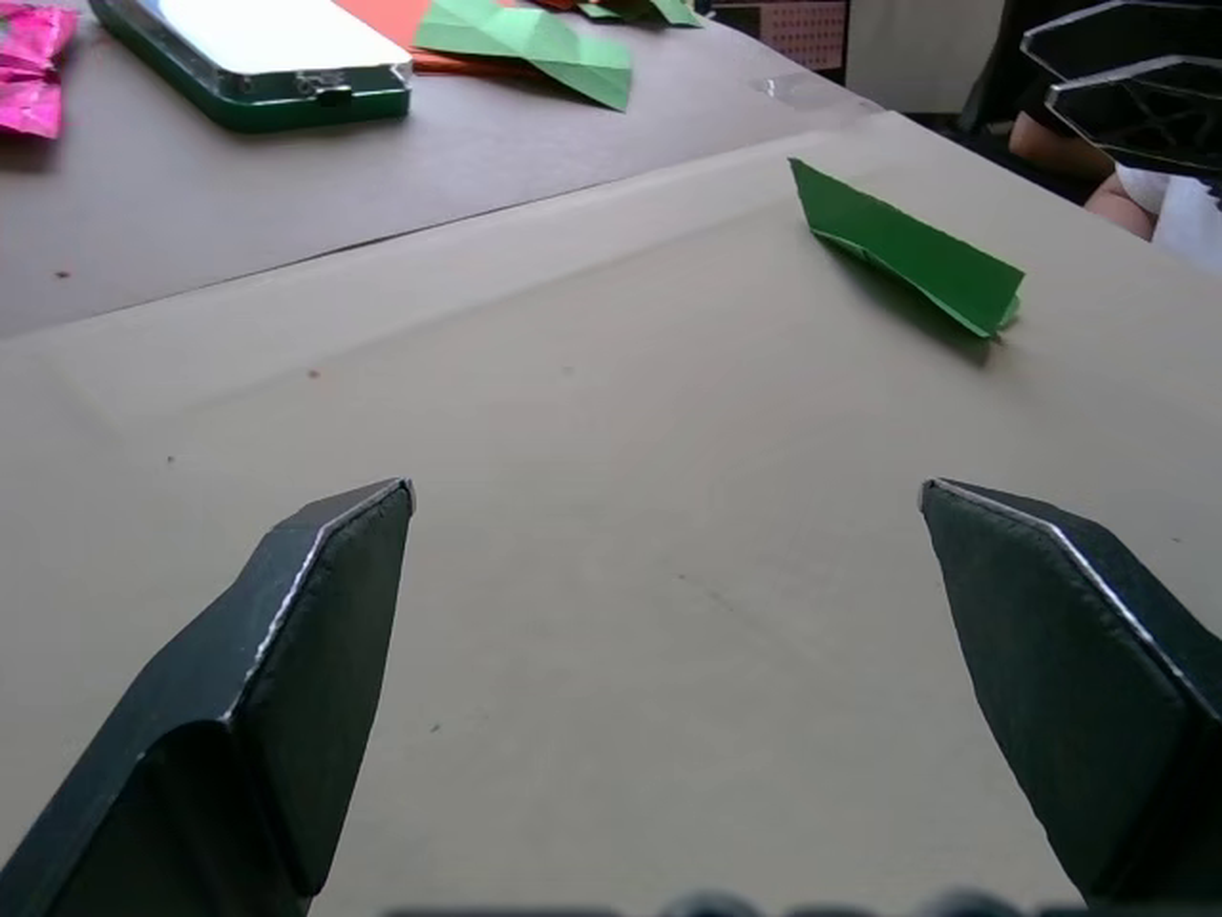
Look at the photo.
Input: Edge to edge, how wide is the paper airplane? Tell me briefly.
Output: About 30 mm.
